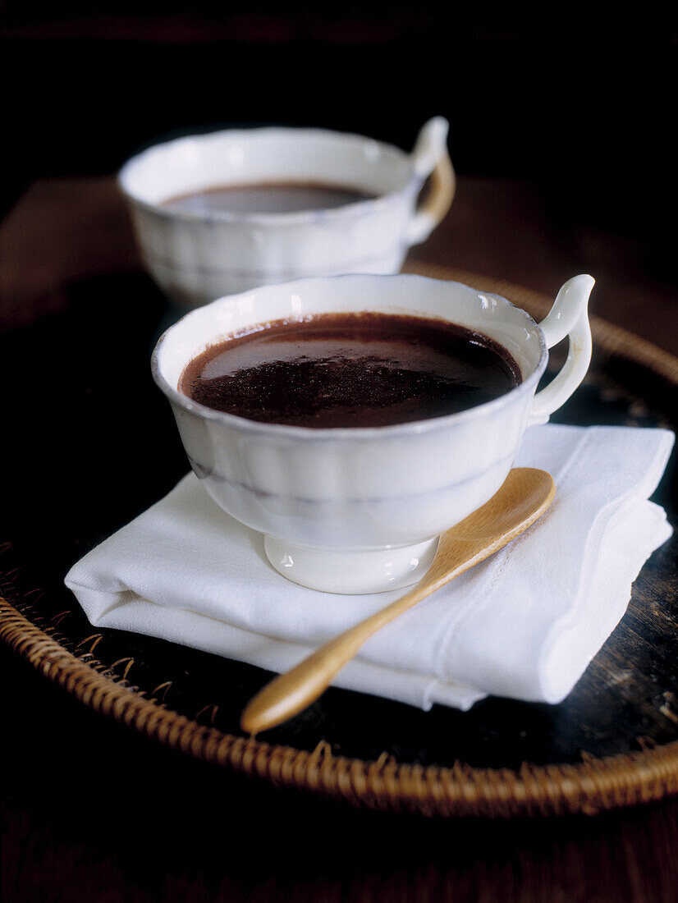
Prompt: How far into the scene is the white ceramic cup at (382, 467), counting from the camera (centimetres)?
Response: Approximately 29 centimetres

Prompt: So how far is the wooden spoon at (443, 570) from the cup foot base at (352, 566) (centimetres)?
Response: Approximately 2 centimetres

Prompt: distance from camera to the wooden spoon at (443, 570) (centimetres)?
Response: Approximately 32 centimetres

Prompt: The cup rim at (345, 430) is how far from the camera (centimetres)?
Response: Approximately 28 centimetres

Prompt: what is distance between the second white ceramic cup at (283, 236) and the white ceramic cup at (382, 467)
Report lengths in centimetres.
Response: Approximately 16 centimetres

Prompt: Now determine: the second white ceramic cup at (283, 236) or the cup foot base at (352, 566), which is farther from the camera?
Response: The second white ceramic cup

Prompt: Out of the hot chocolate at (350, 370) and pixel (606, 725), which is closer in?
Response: Pixel (606, 725)

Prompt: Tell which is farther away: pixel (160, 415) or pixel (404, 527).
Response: Pixel (160, 415)

